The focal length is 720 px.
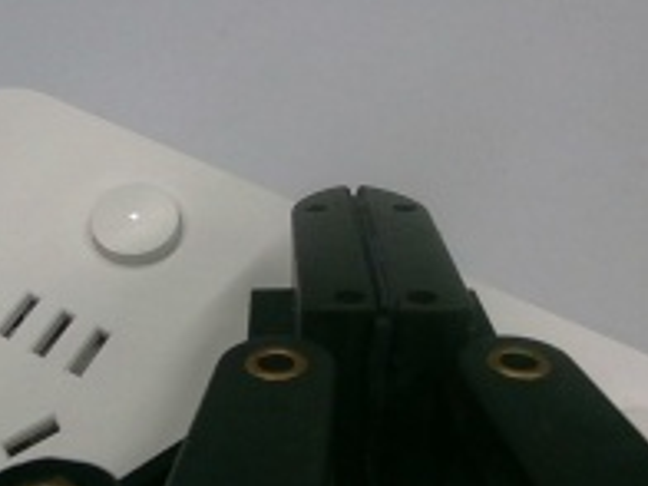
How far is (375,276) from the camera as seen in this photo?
9.0cm

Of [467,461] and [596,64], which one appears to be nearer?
[467,461]

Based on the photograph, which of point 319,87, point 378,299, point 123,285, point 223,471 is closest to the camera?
point 223,471

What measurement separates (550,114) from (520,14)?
3.6 centimetres

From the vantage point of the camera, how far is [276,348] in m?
0.077

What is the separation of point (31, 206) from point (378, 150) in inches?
3.19

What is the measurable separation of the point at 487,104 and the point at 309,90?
0.044 meters

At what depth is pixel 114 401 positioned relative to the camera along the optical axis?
10.0cm

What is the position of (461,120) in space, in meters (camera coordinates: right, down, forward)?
(0.033, -0.029, 0.176)

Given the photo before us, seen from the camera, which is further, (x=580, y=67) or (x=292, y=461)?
(x=580, y=67)

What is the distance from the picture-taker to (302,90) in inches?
7.04

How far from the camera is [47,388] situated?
101 mm

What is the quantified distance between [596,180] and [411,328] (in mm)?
103

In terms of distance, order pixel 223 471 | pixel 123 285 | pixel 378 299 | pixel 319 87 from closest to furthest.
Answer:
pixel 223 471, pixel 378 299, pixel 123 285, pixel 319 87

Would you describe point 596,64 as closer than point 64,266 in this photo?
No

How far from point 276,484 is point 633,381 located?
69 millimetres

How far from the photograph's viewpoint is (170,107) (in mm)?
174

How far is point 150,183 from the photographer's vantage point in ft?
0.399

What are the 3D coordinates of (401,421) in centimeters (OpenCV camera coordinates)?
(0.9, 2.1, 8.3)

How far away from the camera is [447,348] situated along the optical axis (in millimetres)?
83

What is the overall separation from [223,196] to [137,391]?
0.037 m

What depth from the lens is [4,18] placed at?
188mm

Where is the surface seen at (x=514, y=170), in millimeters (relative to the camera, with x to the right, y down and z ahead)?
(44, -16, 168)
